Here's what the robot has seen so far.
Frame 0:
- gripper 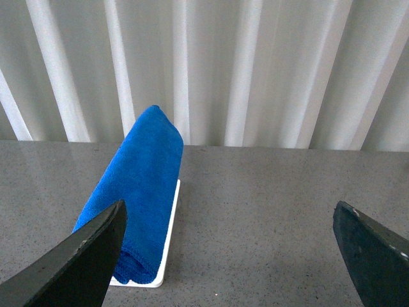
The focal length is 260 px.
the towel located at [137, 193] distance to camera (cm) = 31.1
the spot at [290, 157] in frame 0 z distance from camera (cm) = 68.6
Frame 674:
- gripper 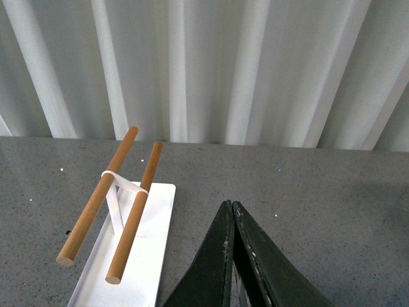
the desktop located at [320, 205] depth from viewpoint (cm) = 49.0
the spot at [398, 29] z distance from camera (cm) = 50.3
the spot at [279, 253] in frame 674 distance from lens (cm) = 7.1
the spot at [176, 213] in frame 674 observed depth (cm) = 45.4
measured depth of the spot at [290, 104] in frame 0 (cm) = 68.0
